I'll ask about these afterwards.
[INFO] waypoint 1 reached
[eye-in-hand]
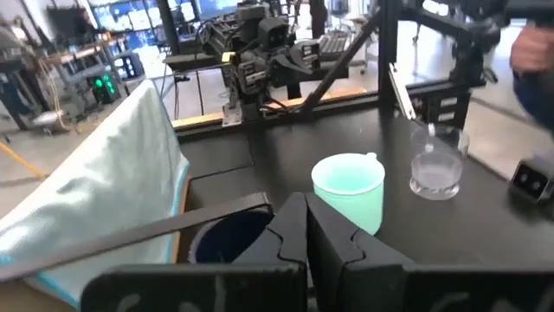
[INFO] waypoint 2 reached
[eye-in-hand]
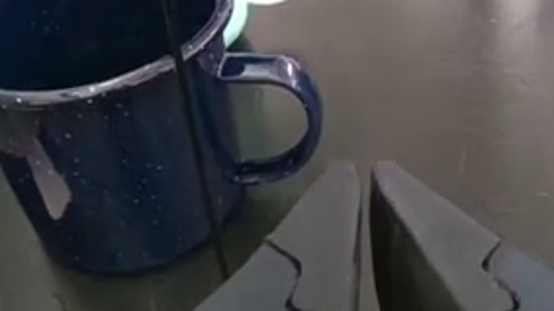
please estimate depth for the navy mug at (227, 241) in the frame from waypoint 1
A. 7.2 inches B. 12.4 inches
B.
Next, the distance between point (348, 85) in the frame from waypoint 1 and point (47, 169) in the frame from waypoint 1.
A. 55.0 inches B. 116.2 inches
B.
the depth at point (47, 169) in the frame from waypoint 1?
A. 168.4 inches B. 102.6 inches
B.
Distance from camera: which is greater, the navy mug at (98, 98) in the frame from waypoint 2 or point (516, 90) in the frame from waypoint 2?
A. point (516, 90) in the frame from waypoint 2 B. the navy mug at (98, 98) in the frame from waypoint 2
A.
